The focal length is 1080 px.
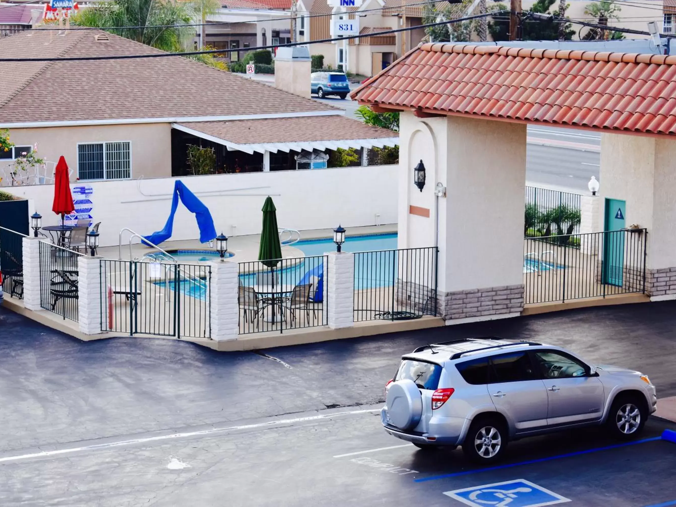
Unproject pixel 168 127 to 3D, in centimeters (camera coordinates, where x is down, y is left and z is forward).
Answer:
(-408, 546, 3498)

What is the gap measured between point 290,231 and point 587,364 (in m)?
18.8

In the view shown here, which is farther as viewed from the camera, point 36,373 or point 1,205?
point 1,205

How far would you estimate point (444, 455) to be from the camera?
47.6ft

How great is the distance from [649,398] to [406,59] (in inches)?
393

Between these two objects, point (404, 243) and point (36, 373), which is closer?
point (36, 373)

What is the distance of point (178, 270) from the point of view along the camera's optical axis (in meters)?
20.2

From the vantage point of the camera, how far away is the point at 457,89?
67.6 feet

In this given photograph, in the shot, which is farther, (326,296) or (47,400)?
(326,296)

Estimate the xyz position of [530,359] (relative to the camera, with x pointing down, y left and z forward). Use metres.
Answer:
(1.39, -2.53, 14.28)

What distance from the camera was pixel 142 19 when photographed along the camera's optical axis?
161ft

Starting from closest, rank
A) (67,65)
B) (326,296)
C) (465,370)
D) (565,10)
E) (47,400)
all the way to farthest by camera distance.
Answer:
(465,370)
(47,400)
(326,296)
(67,65)
(565,10)

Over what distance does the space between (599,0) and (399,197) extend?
57.4 m

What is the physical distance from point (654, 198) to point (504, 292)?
411cm

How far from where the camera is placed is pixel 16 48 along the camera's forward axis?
41.7 meters

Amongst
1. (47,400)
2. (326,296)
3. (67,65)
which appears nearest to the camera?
(47,400)

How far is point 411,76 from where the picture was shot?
21884 mm

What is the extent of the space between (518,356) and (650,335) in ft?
25.9

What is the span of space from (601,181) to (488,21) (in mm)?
52656

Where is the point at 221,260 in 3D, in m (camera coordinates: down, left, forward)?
(0.12, 2.11, 19.53)

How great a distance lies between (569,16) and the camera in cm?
7575

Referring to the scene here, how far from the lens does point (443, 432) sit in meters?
13.5

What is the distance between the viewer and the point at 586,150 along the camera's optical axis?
50994 millimetres
